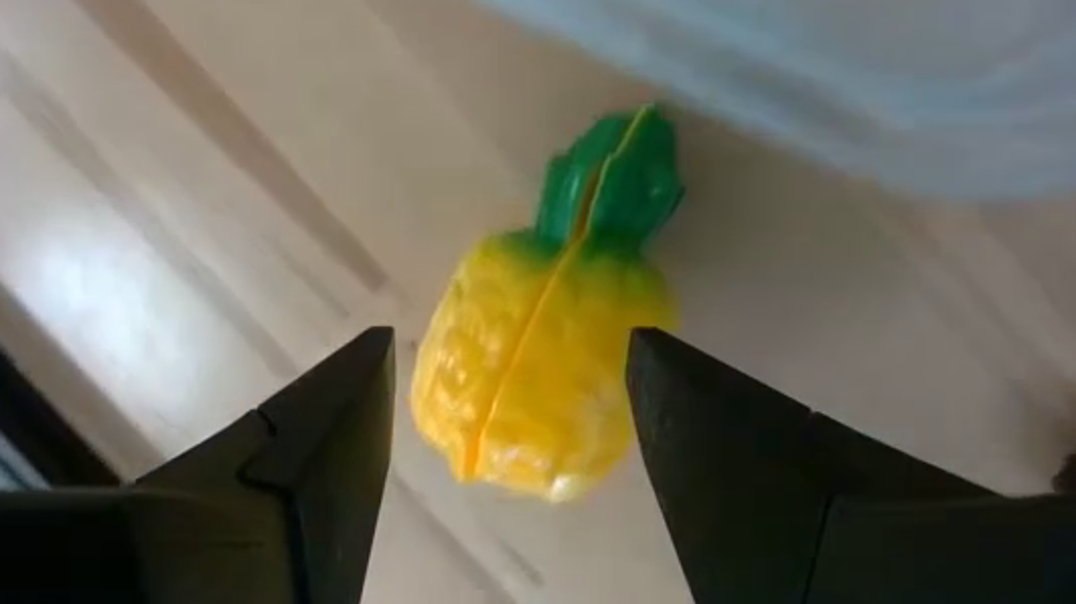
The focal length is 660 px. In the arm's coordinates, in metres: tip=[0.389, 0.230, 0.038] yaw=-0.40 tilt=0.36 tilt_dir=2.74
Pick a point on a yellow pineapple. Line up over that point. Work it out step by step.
Yellow pineapple: pixel (546, 347)
Where the gripper would land: (532, 349)
Error right in the picture ≈ 0.001 m
Error up in the picture ≈ -0.001 m
Picture right, in the arm's axes = (cos(yaw), sin(yaw)) = (cos(-0.40), sin(-0.40)) = (0.921, -0.389)
Picture up, in the arm's axes = (-sin(yaw), cos(yaw)) = (0.389, 0.921)
Move = error right × picture right + error up × picture up = 0.001 × (0.921, -0.389) + (-0.001) × (0.389, 0.921) = (0.001, -0.001) m
Target = tip + move = (0.389, 0.230) + (0.001, -0.001) = (0.390, 0.229) m
Distance to move = √(0.001² + (-0.001)²) = 0.001 m
Lined up to begin with (within 0.02 m)? 0.001 < 0.02, so yes
